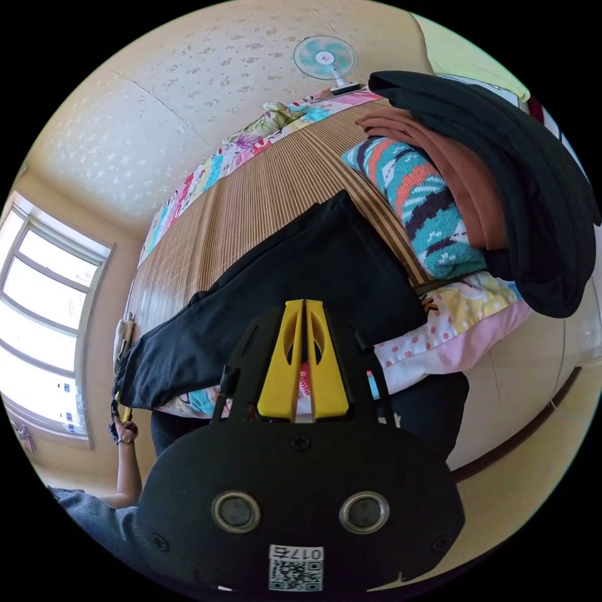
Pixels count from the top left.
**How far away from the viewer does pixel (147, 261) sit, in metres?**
1.019 m

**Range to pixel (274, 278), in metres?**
0.324 m

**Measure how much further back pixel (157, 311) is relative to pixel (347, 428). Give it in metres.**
0.574 m

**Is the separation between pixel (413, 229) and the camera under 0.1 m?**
no

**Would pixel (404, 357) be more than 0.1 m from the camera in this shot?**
yes

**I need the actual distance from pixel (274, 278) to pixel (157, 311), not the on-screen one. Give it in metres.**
0.657 m

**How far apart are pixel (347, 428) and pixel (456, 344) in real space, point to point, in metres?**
0.244 m

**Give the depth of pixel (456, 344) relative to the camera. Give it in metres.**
0.187 m

